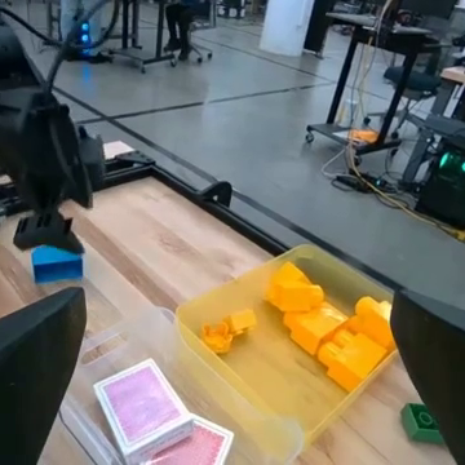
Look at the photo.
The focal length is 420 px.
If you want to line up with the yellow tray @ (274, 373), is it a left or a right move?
Right, no doubt.
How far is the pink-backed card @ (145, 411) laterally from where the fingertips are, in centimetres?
Estimate: 6.3 cm left.
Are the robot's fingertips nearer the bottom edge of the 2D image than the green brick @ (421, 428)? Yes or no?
No.
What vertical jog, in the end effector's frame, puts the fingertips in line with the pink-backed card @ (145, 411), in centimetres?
It's 23.4 cm down.
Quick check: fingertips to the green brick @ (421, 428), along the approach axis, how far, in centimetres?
23.6 cm.
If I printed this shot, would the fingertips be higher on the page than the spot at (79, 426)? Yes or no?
Yes.
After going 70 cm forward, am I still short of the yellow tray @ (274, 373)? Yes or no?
No
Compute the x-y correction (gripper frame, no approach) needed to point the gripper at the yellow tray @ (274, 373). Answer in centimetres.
Move 7.3 cm right and 26.8 cm down.
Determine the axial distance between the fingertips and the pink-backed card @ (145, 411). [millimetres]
209 mm forward.
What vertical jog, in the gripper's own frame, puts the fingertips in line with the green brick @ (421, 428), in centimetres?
Move the gripper 28.2 cm down.
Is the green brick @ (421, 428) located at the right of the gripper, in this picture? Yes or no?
Yes
